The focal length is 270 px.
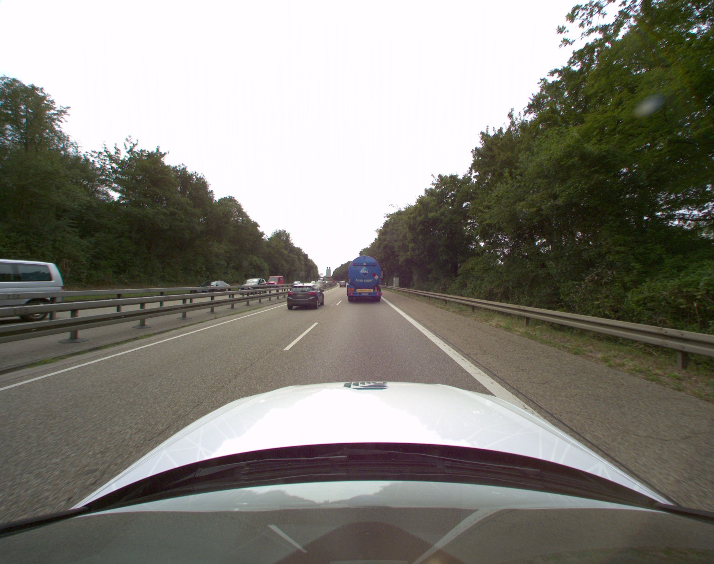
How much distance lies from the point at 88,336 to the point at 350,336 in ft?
22.6

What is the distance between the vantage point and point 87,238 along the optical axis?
24.6 meters

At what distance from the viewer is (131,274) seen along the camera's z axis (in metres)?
28.8

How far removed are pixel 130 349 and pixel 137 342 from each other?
29.6 inches

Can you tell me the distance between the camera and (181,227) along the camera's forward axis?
31539 millimetres

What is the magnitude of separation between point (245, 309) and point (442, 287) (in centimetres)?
1764

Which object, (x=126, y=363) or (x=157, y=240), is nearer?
(x=126, y=363)

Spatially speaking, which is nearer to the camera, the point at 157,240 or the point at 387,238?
the point at 157,240

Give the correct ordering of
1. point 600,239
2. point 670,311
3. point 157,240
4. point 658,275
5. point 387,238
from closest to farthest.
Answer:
point 670,311
point 658,275
point 600,239
point 157,240
point 387,238

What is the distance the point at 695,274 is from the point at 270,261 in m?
79.6

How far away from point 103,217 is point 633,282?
138 feet

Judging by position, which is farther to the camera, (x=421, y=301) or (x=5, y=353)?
(x=421, y=301)

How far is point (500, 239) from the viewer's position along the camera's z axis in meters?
15.5

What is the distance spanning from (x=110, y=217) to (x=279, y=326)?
32.9 m

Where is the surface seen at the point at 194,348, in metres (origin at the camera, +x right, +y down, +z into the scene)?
(-3.91, 1.56, 6.22)

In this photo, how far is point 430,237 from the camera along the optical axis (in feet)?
84.0

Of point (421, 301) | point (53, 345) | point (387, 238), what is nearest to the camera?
point (53, 345)

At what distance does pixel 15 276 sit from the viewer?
827cm

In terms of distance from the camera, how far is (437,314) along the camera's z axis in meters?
12.1

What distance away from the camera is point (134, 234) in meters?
28.7

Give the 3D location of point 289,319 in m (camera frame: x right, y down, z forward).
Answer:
(-3.04, 1.60, 11.14)

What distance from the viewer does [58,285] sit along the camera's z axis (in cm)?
916

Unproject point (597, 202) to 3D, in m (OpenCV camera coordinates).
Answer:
(7.74, -2.53, 8.80)
